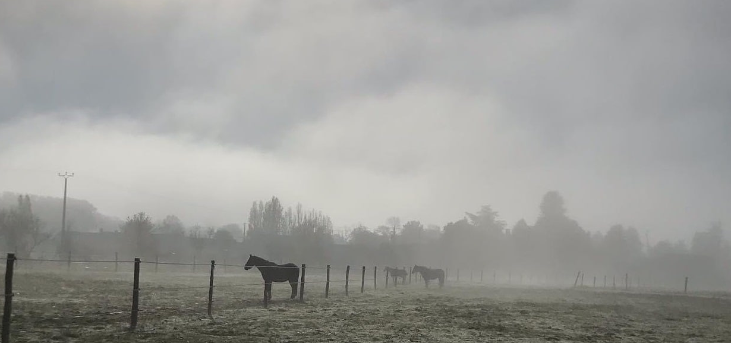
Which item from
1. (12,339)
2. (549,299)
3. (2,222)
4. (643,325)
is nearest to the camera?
(12,339)

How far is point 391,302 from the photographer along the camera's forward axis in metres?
21.5

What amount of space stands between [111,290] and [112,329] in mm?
10831

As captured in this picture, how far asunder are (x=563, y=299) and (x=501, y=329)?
601 inches

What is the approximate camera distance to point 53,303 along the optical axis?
51.2 feet

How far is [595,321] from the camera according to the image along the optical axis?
17.1 m

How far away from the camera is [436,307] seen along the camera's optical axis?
19711mm

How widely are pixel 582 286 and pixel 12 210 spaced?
191 ft

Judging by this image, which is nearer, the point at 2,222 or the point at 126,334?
the point at 126,334

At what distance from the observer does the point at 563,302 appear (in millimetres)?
24922

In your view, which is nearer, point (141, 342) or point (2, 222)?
point (141, 342)

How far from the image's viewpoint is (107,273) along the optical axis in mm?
39375

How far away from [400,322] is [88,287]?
561 inches

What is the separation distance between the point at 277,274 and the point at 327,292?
2.59 metres

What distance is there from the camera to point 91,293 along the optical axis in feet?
63.5

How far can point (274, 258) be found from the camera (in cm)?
7097

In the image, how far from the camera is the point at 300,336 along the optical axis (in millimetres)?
11820

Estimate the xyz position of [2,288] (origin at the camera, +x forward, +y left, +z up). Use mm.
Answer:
(19862, 12955, -4164)

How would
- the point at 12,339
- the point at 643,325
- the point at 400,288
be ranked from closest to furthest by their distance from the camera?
the point at 12,339
the point at 643,325
the point at 400,288

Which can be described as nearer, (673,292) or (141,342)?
(141,342)

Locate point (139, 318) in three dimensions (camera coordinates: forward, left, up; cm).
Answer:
(1329, 543, -353)

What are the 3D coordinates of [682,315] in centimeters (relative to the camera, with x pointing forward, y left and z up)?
(2044, -1197, -545)

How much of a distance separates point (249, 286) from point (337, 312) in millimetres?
12914
